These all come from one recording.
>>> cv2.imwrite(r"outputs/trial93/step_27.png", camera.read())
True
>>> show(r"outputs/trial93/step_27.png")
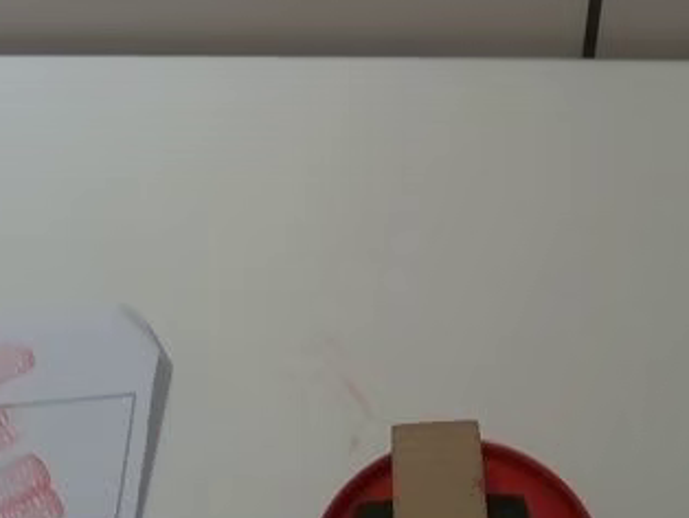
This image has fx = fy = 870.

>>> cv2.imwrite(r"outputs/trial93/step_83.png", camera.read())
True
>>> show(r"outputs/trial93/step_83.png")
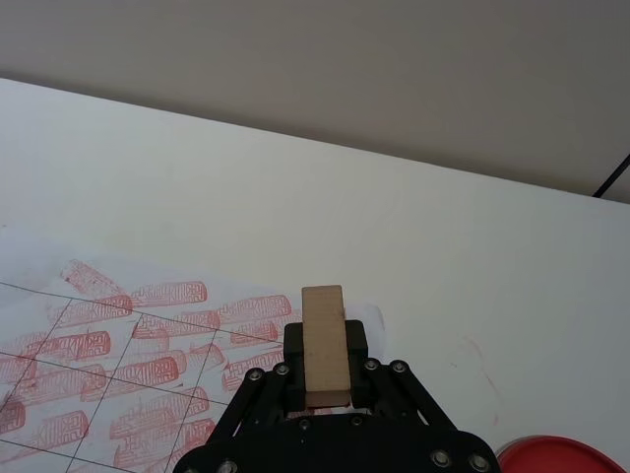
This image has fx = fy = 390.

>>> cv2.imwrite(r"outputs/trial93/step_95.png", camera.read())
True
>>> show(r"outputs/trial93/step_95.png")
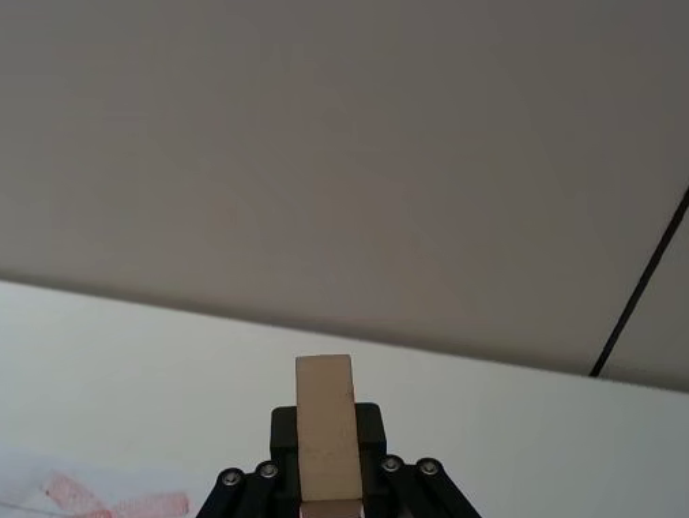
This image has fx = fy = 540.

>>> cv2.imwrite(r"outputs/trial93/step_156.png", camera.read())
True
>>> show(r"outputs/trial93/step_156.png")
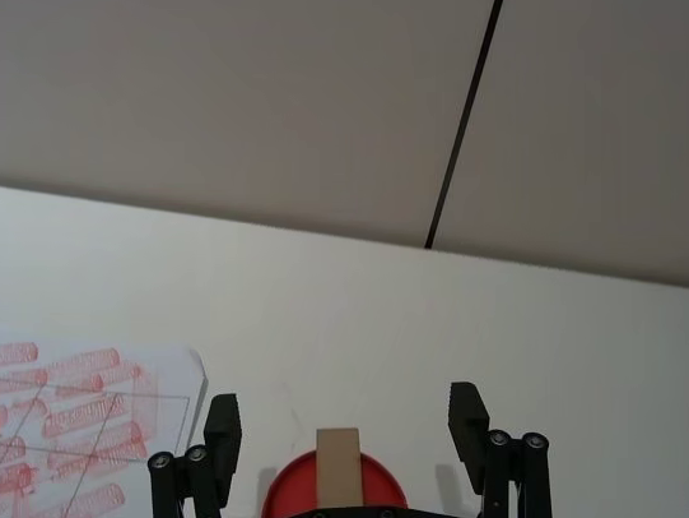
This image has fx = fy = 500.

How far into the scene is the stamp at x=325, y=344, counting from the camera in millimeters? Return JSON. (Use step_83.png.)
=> {"value_mm": 154}
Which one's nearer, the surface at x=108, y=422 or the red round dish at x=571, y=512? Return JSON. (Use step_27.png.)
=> {"value": "red round dish at x=571, y=512"}
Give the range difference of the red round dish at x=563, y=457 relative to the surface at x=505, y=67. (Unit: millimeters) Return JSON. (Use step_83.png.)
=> {"value_mm": -57}
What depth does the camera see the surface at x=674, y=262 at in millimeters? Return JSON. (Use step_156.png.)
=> {"value_mm": 330}
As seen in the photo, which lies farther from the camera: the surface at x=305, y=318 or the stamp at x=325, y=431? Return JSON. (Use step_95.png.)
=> {"value": "surface at x=305, y=318"}
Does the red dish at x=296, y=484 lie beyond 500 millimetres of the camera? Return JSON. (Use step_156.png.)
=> {"value": false}
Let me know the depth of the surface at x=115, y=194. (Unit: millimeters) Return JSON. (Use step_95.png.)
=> {"value_mm": 318}
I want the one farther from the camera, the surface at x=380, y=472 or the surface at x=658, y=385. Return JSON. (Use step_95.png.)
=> {"value": "surface at x=658, y=385"}
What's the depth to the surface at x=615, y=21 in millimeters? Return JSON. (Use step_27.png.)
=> {"value_mm": 287}
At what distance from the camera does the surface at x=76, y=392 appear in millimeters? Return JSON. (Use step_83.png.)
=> {"value_mm": 161}
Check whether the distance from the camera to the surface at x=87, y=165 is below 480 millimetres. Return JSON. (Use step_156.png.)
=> {"value": true}
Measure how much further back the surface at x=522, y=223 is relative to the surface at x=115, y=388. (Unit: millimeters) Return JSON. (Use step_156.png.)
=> {"value_mm": 75}
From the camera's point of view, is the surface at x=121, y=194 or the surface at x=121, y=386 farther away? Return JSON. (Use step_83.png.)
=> {"value": "surface at x=121, y=194"}
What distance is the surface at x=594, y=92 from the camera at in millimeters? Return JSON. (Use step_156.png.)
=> {"value_mm": 262}
